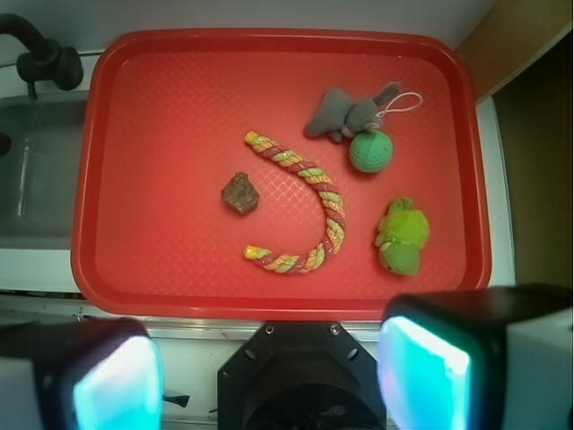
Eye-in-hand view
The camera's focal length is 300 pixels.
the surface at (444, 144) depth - 31.3 cm.
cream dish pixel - Not in this picture.
